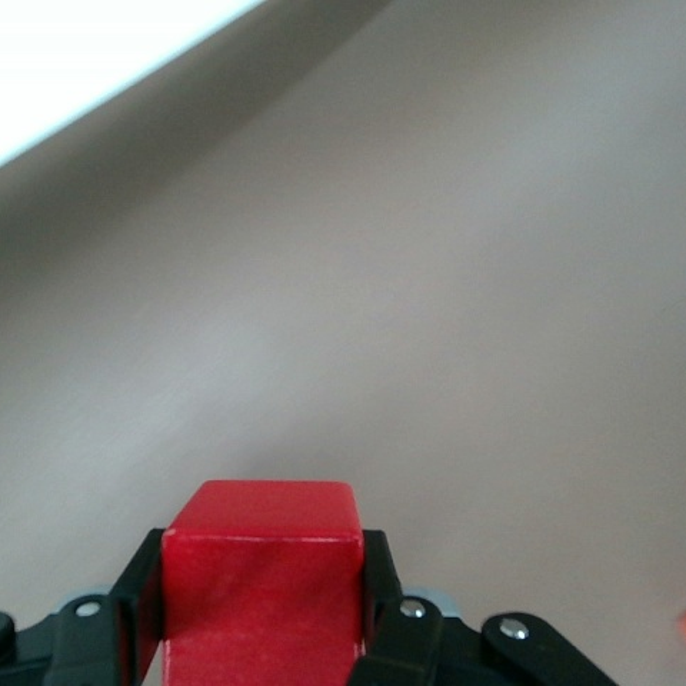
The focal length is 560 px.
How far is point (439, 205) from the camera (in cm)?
41.0
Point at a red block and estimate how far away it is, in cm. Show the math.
Location: (262, 556)
Edge pixels: (163, 583), (360, 583)
Size in pixels = 360 - 163 = 197 px
Physical size ≈ 4.9 cm
Distance from the camera = focal length · physical size / size in pixels = 560 · 4.9 / 197 = 13.9 cm
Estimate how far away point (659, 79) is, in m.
0.465
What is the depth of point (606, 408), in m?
0.411
